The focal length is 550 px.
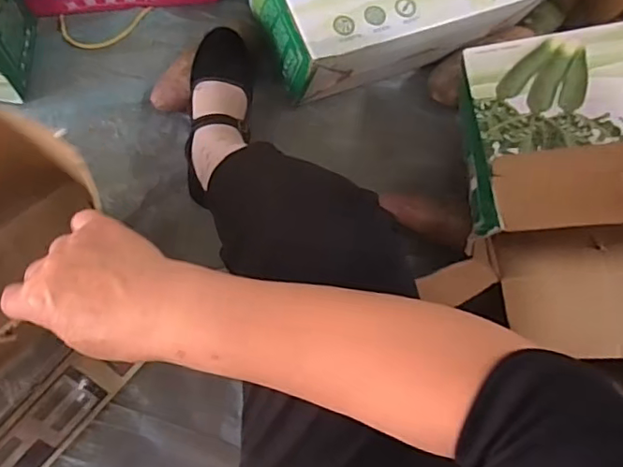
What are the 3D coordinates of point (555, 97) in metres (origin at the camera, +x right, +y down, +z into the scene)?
(0.272, -0.160, 0.698)

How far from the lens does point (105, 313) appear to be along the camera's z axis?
296 millimetres

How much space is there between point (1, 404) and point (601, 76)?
788 millimetres

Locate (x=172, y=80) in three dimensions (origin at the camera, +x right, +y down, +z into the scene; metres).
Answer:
(-0.199, -0.218, 0.755)

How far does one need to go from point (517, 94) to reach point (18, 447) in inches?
28.80

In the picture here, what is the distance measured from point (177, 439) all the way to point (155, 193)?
1.090 ft

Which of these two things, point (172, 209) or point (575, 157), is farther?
point (172, 209)

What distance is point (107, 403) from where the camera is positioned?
27.39 inches

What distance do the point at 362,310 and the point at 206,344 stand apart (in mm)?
82

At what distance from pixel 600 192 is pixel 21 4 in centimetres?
73.8

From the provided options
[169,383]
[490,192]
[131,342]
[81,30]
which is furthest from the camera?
[81,30]

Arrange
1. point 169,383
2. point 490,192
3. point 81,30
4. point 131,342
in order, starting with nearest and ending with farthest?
1. point 131,342
2. point 490,192
3. point 169,383
4. point 81,30

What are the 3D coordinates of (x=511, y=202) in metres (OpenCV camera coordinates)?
(0.202, -0.035, 0.634)

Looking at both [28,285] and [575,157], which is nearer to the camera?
[28,285]

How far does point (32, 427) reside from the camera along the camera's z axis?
63.5 centimetres

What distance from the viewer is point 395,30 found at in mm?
723

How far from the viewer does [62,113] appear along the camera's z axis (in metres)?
0.75

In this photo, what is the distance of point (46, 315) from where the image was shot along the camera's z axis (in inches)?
11.56

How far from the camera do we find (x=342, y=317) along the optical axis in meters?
0.29

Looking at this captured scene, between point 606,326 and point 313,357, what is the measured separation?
53.2cm

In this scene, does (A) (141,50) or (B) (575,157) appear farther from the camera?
(A) (141,50)

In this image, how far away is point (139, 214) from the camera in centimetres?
76.0

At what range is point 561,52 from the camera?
0.72 m
